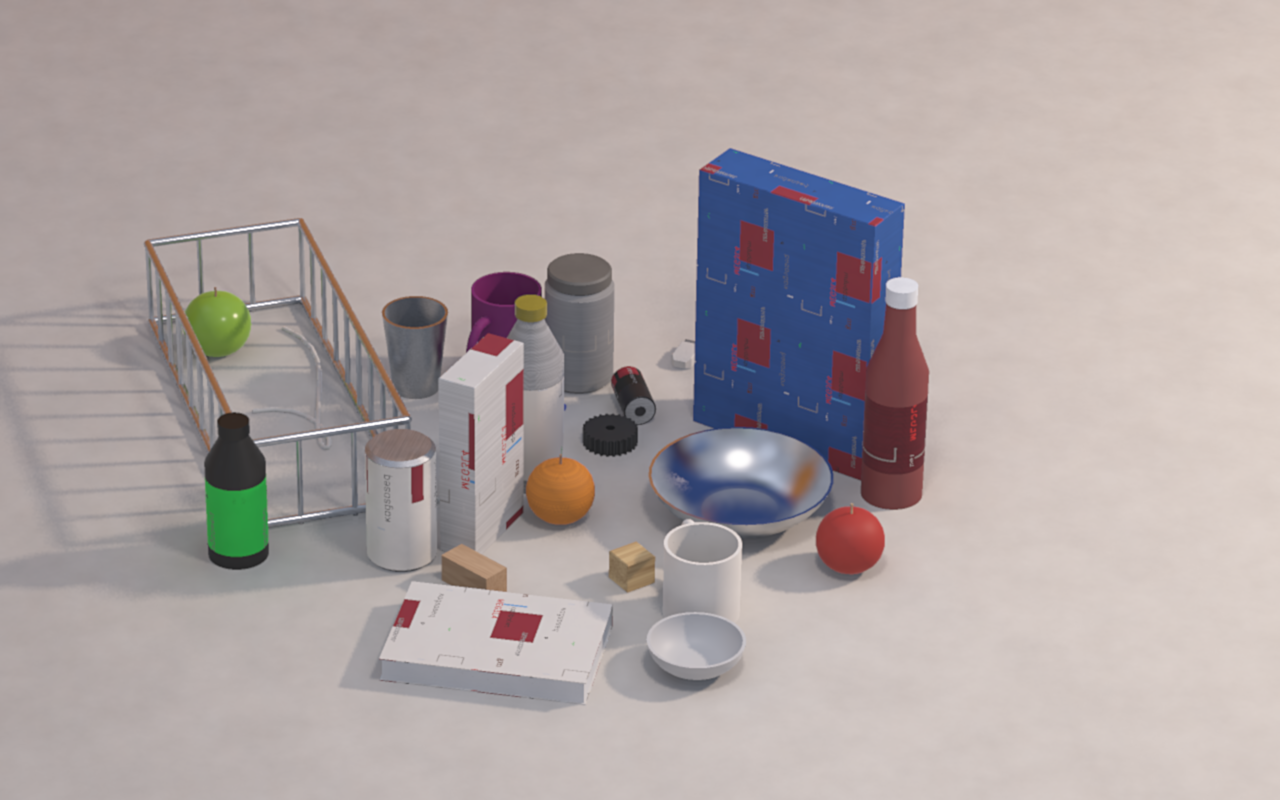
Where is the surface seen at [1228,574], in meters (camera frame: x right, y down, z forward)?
(0.554, 0.164, 4.042)

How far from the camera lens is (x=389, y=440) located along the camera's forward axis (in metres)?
3.994

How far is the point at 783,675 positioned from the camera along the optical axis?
3888 millimetres

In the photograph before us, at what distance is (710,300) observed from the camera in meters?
4.183

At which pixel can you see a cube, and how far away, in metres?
[631,567], 3.987 metres

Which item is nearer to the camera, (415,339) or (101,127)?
(415,339)

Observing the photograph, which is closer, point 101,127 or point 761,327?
point 761,327

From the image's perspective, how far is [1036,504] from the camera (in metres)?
4.143

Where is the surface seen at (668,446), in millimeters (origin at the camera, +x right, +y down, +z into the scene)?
(27, 45, 4143)

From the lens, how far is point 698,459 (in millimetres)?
4162

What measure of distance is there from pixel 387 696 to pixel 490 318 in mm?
548

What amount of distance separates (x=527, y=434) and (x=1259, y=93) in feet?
3.931

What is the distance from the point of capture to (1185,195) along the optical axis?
184.57 inches

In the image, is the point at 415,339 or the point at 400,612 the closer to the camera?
the point at 400,612

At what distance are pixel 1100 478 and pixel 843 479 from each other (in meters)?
0.251

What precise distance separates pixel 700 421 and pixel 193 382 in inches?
19.81

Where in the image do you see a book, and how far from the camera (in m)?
(497, 643), 3.883 m

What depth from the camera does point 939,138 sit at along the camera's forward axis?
4795 millimetres

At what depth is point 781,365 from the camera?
4.168 meters
